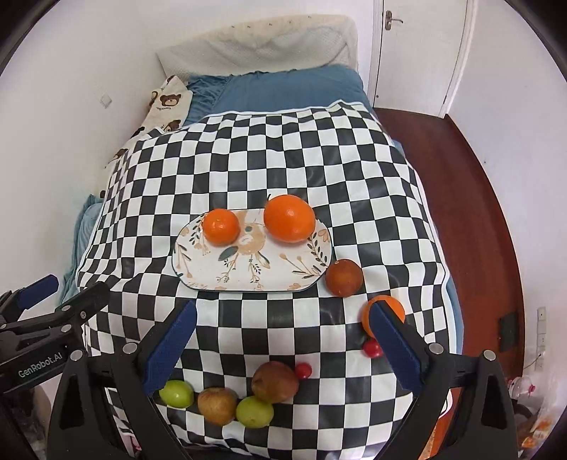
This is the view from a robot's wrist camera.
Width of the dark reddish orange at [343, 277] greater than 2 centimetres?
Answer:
Yes.
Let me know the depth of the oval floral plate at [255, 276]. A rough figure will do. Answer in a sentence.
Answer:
The camera is 35 centimetres from the oval floral plate at [255, 276].
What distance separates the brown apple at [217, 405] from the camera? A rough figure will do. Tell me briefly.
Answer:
Estimated at 24 centimetres.
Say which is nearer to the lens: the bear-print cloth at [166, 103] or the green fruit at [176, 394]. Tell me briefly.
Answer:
Closer: the green fruit
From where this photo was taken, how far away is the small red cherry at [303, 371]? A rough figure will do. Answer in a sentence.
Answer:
It's about 27 centimetres away.
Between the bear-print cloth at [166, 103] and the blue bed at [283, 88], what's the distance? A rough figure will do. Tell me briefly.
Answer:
Straight line: 79 centimetres.
